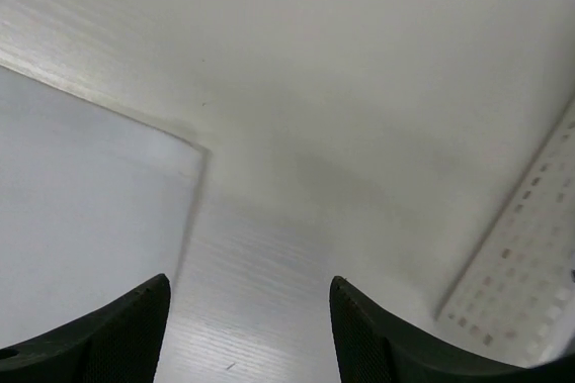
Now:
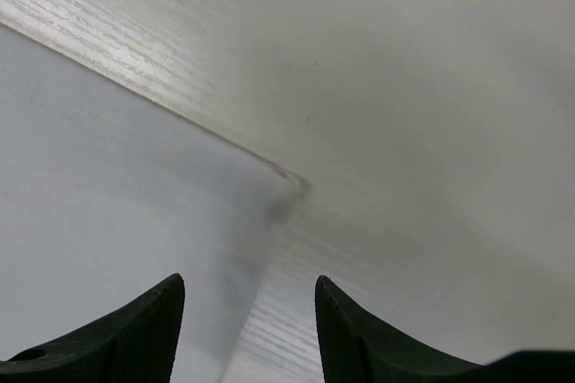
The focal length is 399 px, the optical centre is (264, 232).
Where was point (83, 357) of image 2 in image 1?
on the gripper
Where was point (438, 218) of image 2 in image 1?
[313, 169]
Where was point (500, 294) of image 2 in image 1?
[370, 224]
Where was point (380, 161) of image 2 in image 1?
[261, 129]
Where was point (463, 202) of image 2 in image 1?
[328, 155]
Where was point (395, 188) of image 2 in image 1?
[276, 149]
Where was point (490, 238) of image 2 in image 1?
[354, 181]
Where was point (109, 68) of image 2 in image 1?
[37, 73]
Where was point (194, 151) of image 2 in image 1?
[115, 134]
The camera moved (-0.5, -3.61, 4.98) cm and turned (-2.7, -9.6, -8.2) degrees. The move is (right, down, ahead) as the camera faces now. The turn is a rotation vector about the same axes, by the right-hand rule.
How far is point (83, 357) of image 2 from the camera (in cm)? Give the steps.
Match in image 1: it moves with the camera, so can't triangulate
Estimated depth ≈ 7.3 cm
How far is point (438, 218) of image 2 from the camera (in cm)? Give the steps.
Match in image 1: (313, 169)
Lens distortion: small
Without the rotation = (313, 169) rotated by (2.7, 9.6, 8.2) degrees = (394, 160)
Shift in y = 160 - 218 = -58 px
Pixels from centre = 160 - 232 = -72 px
Depth = (focal length × move down - pixels from centre × move ahead) / shift = (399 × (-3.61) - (-72) × 4.98) / (-58) = (-1440.39 - (-358.56)) / (-58) = -1081.83 / (-58) = 18.7 cm
